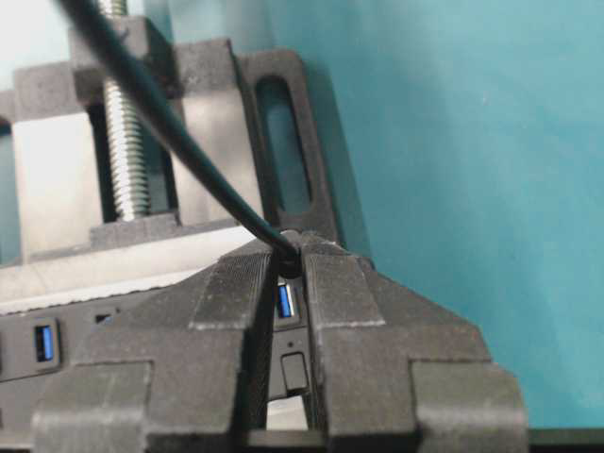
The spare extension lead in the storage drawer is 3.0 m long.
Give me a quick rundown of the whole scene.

Two dark gripper fingers are holding a dark cable over a black device with blue USB-style ports. The device sits against a metal vise with a threaded screw, and the surface around it is teal.

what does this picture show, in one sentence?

A gripper is holding a dark cable above a black device with blue ports, next to a metal vise on a teal surface.

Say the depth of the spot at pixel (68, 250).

The spot at pixel (68, 250) is at a depth of 23.2 cm.

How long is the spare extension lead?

The spare extension lead is 3.0 m long.

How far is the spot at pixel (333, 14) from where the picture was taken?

The camera's distance to the spot at pixel (333, 14) comes out to 32.0 cm.

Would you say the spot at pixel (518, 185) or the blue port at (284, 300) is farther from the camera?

Comparing the spot at pixel (518, 185) with the blue port at (284, 300), the object at greater depth is the spot at pixel (518, 185).

